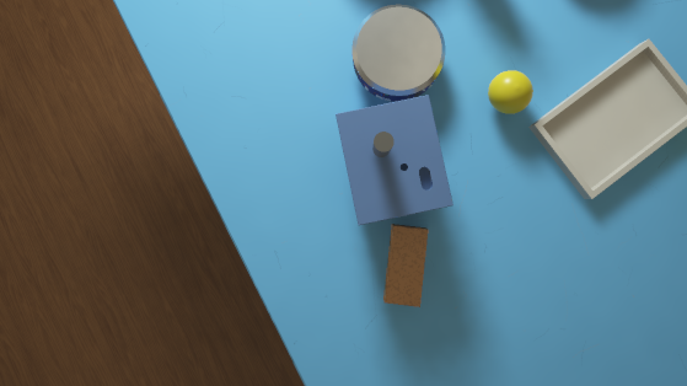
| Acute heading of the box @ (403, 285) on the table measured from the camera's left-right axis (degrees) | 83 |
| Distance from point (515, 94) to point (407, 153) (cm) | 12.0 |
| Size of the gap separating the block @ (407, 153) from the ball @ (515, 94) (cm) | 6.5 |
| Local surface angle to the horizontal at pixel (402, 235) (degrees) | 0 |
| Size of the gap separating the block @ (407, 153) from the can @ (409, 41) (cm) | 1.2 |
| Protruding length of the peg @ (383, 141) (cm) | 4.9 |
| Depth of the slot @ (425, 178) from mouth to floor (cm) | 0.8 |
